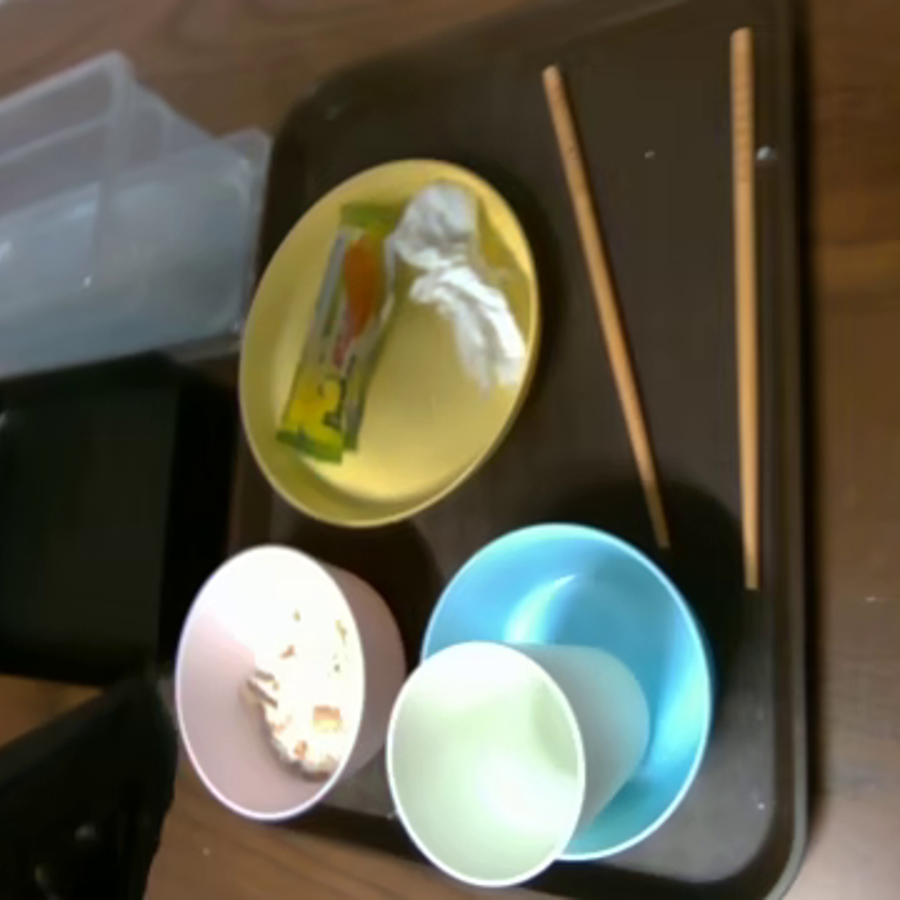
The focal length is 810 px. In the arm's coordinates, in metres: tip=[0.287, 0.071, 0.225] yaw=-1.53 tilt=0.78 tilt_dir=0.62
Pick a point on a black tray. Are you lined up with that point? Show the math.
Black tray: pixel (446, 101)
Spot straight below the gripper: (854, 655)
Offset right in the picture ≈ -0.182 m
Offset up in the picture ≈ 0.278 m
Picture right, in the arm's axes = (cos(yaw), sin(yaw)) = (cos(-1.53), sin(-1.53)) = (0.041, -0.999)
Picture up, in the arm's axes = (-sin(yaw), cos(yaw)) = (0.999, 0.041)
Move = offset right × picture right + offset up × picture up = -0.182 × (0.041, -0.999) + 0.278 × (0.999, 0.041) = (0.270, 0.193) m
New position = tip + move = (0.287, 0.071) + (0.270, 0.193) = (0.557, 0.264) m
Length of the move = √(0.270² + 0.193²) = 0.332 m
Lined up (within 0.02 m)? 0.332 ≥ 0.02, so no
